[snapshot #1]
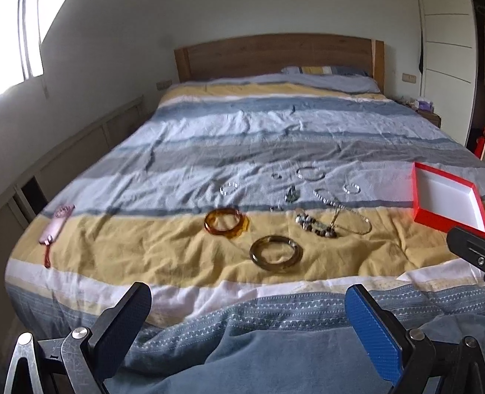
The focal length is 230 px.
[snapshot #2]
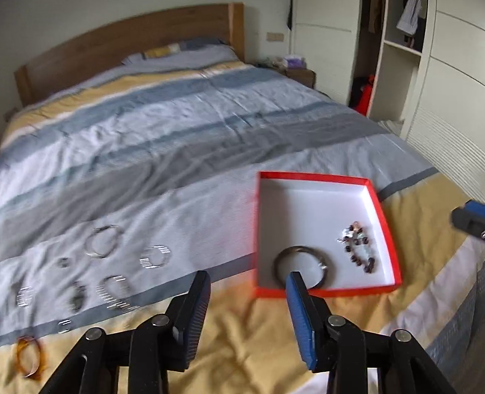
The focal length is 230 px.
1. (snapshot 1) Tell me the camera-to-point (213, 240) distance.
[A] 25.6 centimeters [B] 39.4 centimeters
B
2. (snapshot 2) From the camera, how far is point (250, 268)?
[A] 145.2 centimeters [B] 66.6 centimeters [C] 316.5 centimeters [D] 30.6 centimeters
D
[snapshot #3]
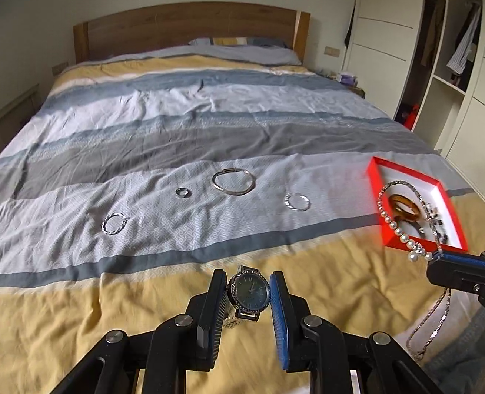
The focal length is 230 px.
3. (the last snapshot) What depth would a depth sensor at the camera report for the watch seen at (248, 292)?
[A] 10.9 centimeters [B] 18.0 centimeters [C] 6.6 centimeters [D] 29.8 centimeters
A
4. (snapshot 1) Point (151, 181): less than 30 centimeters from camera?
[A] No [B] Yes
A
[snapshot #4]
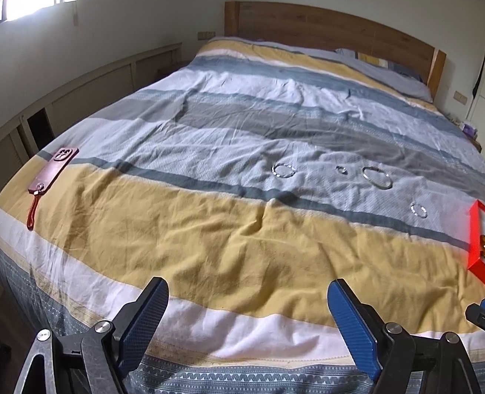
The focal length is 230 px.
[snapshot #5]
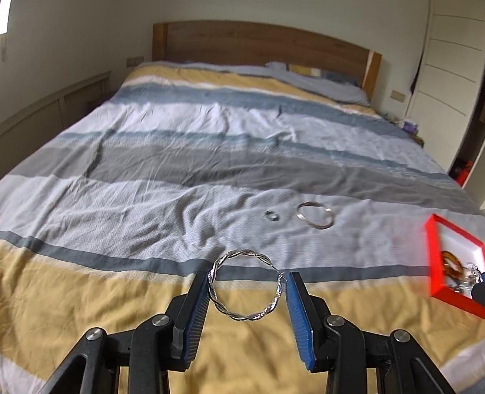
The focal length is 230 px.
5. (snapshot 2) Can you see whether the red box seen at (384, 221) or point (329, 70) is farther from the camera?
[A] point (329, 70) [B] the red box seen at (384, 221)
A
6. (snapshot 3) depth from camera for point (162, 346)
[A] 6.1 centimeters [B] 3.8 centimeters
A
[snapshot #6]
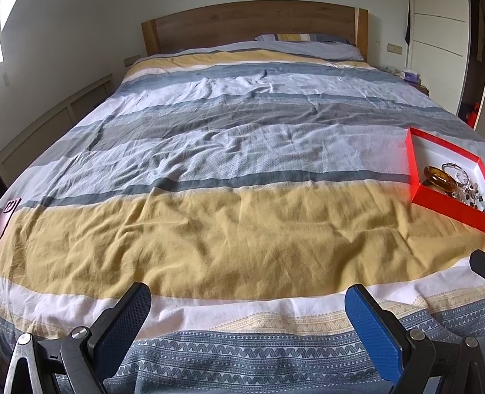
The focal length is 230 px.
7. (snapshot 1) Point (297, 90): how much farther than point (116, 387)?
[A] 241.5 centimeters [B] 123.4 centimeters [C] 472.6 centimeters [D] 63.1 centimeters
B
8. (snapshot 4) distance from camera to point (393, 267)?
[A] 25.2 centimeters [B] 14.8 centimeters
A
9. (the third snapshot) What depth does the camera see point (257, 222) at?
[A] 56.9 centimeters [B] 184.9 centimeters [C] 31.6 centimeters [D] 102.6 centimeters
C
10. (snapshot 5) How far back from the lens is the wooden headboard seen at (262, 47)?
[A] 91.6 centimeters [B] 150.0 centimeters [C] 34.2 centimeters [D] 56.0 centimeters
B
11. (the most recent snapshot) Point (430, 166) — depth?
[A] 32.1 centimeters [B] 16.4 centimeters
A
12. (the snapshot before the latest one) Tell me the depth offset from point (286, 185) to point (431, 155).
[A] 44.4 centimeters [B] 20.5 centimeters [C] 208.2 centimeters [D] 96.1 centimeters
D
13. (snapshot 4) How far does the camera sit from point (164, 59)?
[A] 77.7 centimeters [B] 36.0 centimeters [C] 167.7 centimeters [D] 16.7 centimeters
C
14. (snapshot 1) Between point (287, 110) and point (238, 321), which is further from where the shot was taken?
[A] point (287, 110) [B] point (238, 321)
A
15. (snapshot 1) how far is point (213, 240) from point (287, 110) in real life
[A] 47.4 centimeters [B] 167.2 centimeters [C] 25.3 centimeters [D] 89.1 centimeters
D
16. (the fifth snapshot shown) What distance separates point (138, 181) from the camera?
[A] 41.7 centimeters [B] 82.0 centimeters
A
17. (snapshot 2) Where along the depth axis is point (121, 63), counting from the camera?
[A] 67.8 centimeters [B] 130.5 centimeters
B
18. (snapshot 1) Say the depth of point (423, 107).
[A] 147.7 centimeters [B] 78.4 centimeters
A
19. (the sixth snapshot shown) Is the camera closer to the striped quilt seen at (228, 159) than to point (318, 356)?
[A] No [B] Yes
A
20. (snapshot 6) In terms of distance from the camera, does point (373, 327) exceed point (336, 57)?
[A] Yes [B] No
B
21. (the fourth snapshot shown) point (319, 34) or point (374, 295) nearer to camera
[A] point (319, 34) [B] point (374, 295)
B
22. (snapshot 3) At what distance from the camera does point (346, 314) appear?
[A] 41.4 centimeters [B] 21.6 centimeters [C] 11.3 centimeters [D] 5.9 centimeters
B
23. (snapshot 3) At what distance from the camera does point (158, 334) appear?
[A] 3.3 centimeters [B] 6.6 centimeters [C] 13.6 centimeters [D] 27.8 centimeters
B
